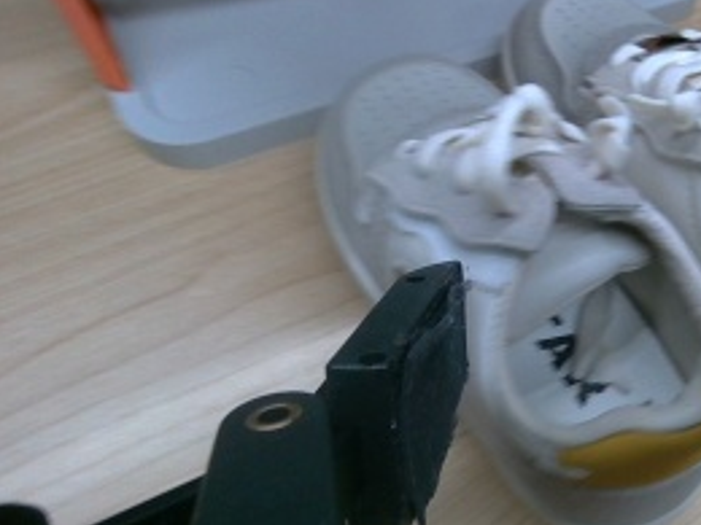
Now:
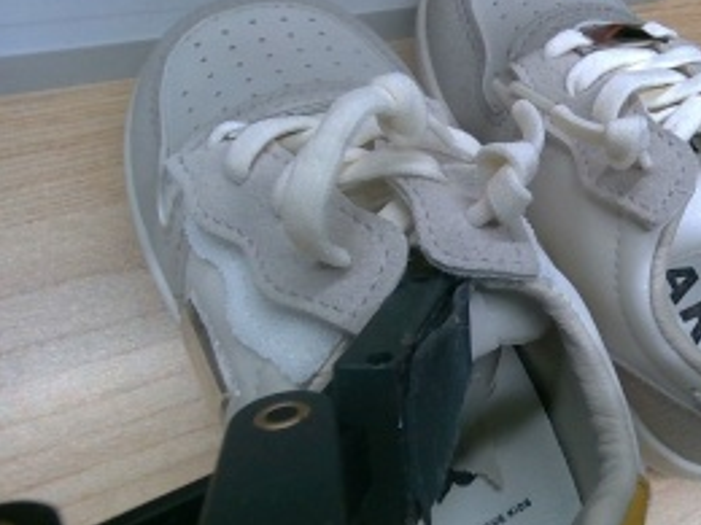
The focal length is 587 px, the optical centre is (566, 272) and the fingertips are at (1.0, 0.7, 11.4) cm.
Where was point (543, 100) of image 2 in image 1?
[619, 94]
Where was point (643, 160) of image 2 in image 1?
[700, 123]
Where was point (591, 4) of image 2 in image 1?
[637, 24]
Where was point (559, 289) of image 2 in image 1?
[655, 218]
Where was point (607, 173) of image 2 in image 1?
[675, 137]
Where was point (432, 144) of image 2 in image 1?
[552, 133]
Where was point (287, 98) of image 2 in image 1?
[436, 122]
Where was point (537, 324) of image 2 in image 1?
[643, 249]
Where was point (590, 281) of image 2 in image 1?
[674, 216]
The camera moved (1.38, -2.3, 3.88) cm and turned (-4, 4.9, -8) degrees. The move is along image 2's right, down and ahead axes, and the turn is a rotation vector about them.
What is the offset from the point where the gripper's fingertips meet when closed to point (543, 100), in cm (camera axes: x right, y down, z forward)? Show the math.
In image 1: (619, 94)
Lens distortion: small
With the camera's turn undone = (619, 94) rotated by (4, -4.9, 8) degrees = (597, 55)
Parallax in x = 597 − 543 = 54 px
Pixels from centre = 597 − 566 = 31 px
Depth = (focal length × move right − pixels from centre × move ahead) / parallax = (587 × 1.38 − 31 × 3.88) / 54 = (810.06 − 120.28) / 54 = 689.78 / 54 = 12.8 cm
Right of the camera = (x − centre x) × depth / focal length = (543 − 566) × 12.8 / 587 = -0.5 cm
Down from the camera = (y − centre y) × depth / focal length = (100 − 272) × 12.8 / 587 = -3.8 cm
From the fingertips = (right, down, depth) − fingertips = (-0.5, -3.8, 12.8) − (1.0, 0.7, 11.4) = (-1.5, -4.5, 1.4) cm
Between the fingers? no
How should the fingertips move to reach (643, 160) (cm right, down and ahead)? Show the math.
In image 1: (700, 123)
Lens distortion: small
With the camera's turn undone = (700, 123) rotated by (4, -4.9, 8) degrees = (672, 98)
Parallax in y = 98 − 160 = -62 px
Pixels from centre = 98 − 272 = -174 px
Depth = (focal length × move down − pixels from centre × move ahead) / parallax = (587 × (-2.3) − (-174) × 3.88) / (-62) = (-1350.1 − (-675.12)) / (-62) = -674.98 / (-62) = 10.9 cm
Right of the camera = (x − centre x) × depth / focal length = (643 − 566) × 10.9 / 587 = 1.4 cm
Down from the camera = (y − centre y) × depth / focal length = (160 − 272) × 10.9 / 587 = -2.1 cm
From the fingertips = (right, down, depth) − fingertips = (1.4, -2.1, 10.9) − (1.0, 0.7, 11.4) = (0.4, -2.8, -0.5) cm
Between the fingers? no
